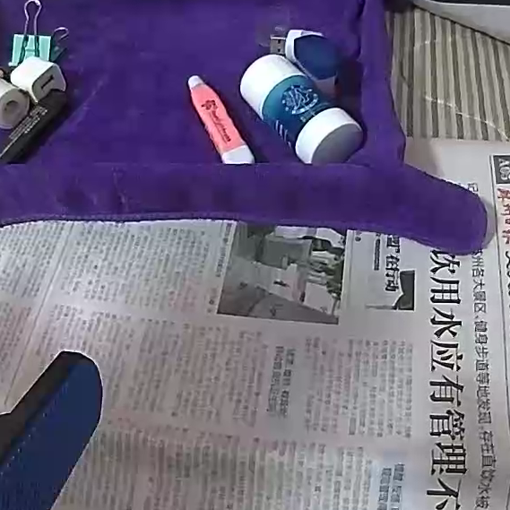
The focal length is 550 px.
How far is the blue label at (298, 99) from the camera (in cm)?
30.9
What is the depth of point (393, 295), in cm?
27.0
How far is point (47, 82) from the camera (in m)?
0.338
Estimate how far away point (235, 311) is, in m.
0.265
